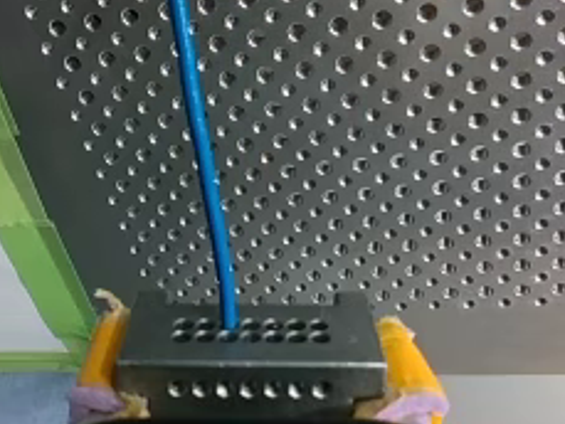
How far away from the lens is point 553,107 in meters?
0.37

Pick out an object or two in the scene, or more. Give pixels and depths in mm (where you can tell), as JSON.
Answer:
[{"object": "connector", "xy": [247, 351]}, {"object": "blue cable", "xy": [193, 124]}, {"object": "perforated table", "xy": [519, 99], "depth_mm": 367}]

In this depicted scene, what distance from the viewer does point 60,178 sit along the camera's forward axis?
43.7 cm

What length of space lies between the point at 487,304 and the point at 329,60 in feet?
0.62

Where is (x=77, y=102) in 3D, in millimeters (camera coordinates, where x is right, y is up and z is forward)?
(-111, 60, 400)

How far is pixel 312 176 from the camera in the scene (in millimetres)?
411

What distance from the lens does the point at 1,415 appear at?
650mm

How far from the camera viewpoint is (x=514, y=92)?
0.36 metres

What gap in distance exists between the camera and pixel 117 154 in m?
0.42

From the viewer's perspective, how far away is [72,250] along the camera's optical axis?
47.4cm

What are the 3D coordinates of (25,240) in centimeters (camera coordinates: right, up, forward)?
(-16.7, -1.8, 47.4)

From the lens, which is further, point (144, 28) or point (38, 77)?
point (38, 77)

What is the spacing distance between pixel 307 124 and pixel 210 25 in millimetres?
72

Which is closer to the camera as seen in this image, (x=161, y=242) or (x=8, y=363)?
(x=161, y=242)

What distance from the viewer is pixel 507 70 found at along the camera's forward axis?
35.8cm

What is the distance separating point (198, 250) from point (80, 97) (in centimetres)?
12.0

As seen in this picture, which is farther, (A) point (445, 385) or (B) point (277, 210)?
(A) point (445, 385)

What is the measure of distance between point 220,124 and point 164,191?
0.198ft
